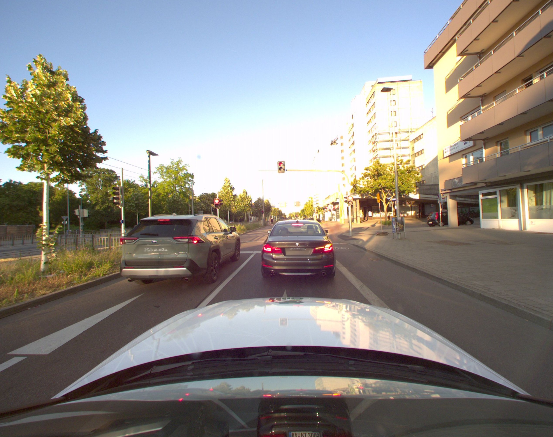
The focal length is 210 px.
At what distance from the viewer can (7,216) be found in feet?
110

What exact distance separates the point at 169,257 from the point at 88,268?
11.9ft

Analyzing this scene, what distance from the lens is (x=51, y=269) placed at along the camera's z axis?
6225mm

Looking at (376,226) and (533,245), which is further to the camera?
(376,226)

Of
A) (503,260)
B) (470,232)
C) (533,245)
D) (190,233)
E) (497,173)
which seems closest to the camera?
(190,233)

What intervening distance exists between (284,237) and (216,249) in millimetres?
1918

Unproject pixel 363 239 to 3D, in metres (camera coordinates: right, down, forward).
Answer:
(5.43, 1.30, 13.05)

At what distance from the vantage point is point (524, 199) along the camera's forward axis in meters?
11.3

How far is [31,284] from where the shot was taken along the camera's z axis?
4891mm

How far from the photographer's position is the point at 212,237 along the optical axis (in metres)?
5.29

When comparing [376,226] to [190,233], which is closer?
[190,233]

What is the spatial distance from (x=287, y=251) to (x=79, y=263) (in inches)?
233

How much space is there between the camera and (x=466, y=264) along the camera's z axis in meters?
5.53

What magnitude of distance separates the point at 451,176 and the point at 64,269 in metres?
22.7

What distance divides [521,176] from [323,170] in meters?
11.2

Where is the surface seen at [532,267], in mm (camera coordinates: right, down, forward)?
(6045, 1145, 4827)

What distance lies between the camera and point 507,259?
575 centimetres

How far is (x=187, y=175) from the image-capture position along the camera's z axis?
224 feet

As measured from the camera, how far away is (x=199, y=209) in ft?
241

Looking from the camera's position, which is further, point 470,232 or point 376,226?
point 376,226

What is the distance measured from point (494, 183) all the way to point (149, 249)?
728 inches

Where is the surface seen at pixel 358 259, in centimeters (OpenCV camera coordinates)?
(294, 146, 759)

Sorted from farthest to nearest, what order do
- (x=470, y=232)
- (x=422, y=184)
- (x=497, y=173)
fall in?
(x=422, y=184) → (x=470, y=232) → (x=497, y=173)
